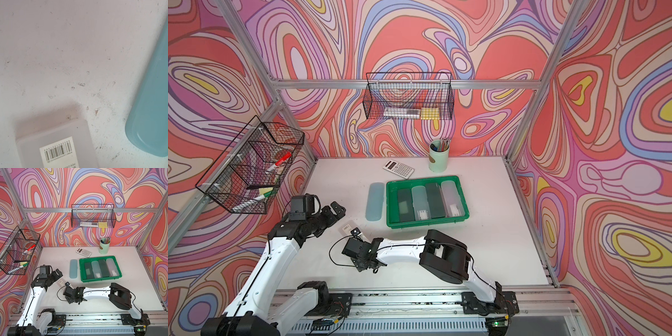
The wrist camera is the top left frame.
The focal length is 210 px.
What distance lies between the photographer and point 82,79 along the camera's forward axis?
0.812 feet

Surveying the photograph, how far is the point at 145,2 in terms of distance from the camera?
0.29 meters

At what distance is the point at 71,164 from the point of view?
0.23m

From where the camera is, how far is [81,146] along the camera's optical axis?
240 mm

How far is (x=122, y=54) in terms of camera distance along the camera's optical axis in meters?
0.27

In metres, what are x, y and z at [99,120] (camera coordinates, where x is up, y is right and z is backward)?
(-0.041, 0.020, -0.251)

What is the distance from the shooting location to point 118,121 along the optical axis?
0.26m

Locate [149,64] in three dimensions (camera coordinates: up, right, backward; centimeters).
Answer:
(2.4, 9.2, -28.6)

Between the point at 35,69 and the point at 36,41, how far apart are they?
2.8 centimetres

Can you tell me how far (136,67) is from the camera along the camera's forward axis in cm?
27.7

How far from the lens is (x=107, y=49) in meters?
0.26

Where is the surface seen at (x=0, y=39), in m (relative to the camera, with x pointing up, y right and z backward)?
(0.040, -0.080, -0.219)

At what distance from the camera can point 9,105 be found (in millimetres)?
216
